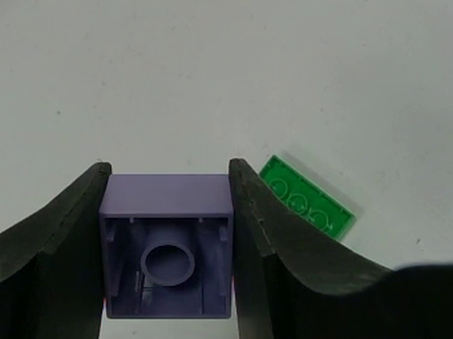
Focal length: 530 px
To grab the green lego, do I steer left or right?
Right
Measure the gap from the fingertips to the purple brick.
2.6 centimetres
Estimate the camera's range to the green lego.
32.6 centimetres
